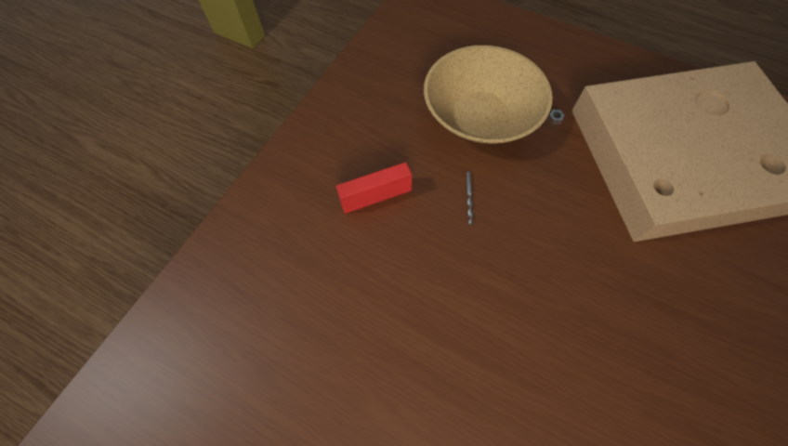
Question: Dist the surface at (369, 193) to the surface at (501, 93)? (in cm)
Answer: About 23.1 cm.

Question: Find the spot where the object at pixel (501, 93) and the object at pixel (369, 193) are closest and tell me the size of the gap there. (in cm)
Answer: About 6.2 cm.

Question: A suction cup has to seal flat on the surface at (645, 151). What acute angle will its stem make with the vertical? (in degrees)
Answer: About 0°.

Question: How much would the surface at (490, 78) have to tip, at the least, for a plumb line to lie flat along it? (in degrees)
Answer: About 45°.

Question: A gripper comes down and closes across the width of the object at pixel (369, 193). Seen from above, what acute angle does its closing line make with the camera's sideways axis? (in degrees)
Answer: About 70°.

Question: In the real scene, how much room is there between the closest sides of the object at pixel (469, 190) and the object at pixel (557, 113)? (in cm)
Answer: About 13.1 cm.

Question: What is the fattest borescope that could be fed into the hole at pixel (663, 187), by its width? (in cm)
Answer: About 2.1 cm.

